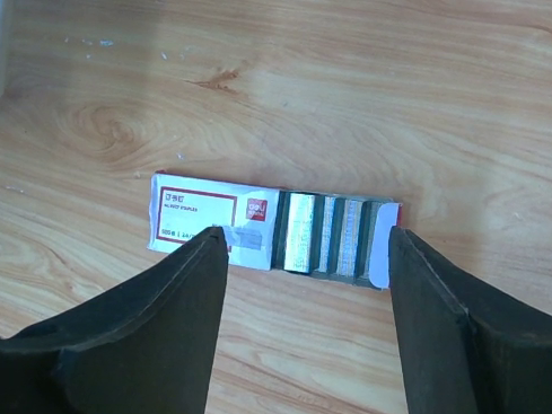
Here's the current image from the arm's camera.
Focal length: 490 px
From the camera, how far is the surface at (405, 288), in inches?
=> Roughly 4.7 in from the viewpoint.
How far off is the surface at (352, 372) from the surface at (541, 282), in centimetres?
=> It's about 9.3 cm.
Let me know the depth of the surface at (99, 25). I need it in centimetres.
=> Maybe 26.9 cm.
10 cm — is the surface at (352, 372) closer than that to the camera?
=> No
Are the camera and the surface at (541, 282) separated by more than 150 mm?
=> Yes
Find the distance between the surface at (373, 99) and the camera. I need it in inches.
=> Maybe 8.6 in.
